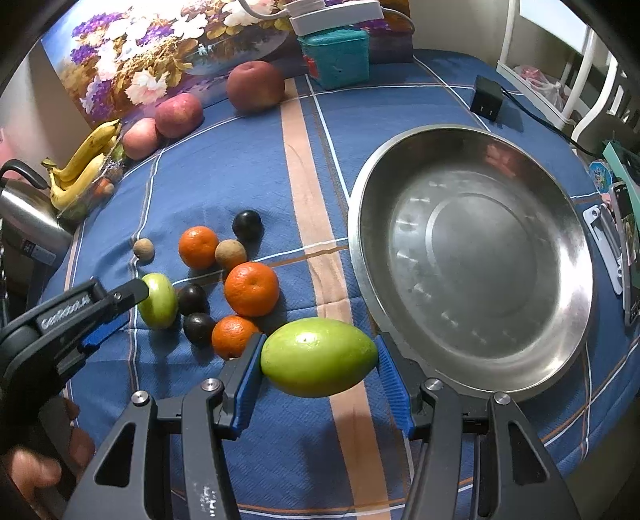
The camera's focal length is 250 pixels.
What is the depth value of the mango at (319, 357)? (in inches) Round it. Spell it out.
four inches
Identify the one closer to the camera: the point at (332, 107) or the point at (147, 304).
the point at (147, 304)
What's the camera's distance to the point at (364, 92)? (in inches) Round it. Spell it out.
ten inches
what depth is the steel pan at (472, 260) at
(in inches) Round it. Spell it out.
seven inches
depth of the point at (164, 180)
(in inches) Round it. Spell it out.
ten inches
